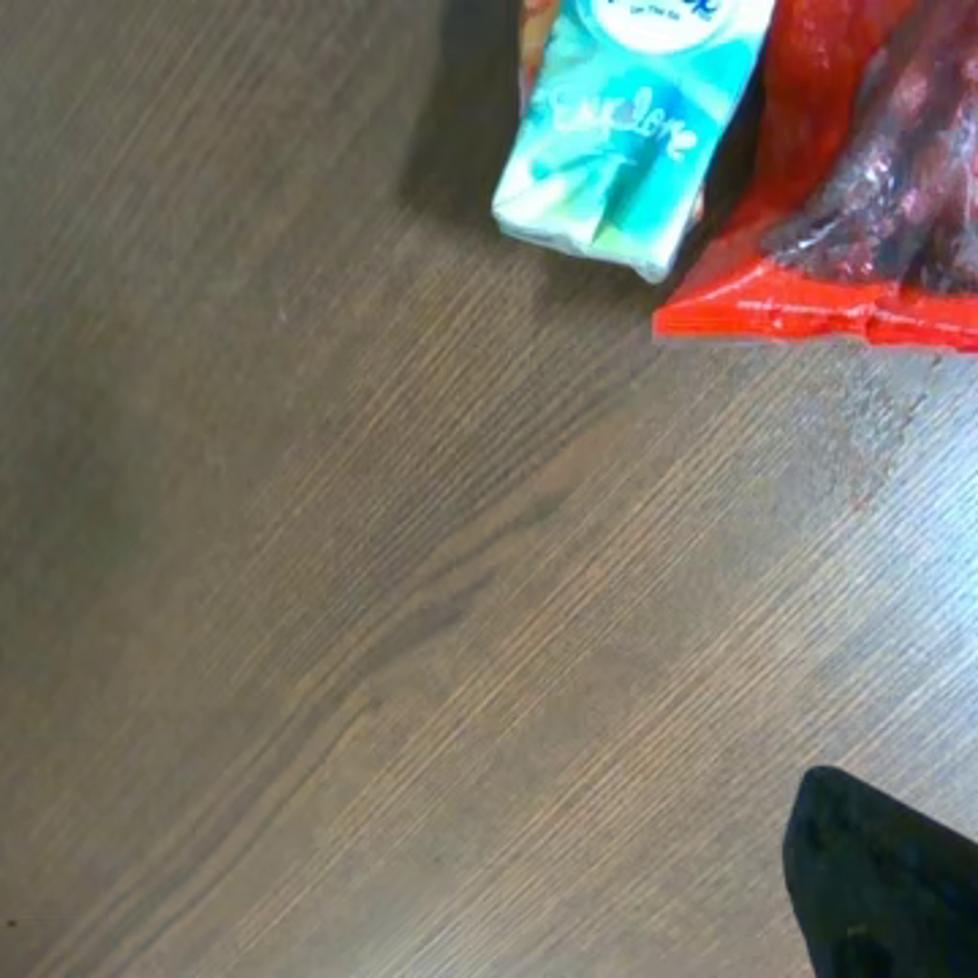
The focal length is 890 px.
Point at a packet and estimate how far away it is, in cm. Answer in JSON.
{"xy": [637, 66], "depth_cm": 23.4}
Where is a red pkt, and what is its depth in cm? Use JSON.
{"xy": [867, 254], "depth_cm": 22.3}
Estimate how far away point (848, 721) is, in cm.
28.7
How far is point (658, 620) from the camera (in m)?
0.297
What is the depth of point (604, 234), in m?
0.239
